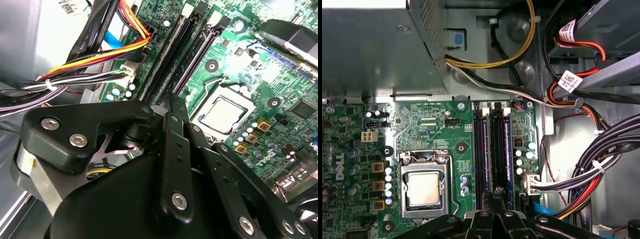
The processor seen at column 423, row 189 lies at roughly 20 centimetres from the camera.
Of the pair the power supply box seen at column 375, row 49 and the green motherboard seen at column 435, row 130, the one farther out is the green motherboard.
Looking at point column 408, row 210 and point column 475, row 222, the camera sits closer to point column 475, row 222.
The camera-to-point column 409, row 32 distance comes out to 9 centimetres.
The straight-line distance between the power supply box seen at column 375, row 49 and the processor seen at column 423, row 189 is 14 centimetres.
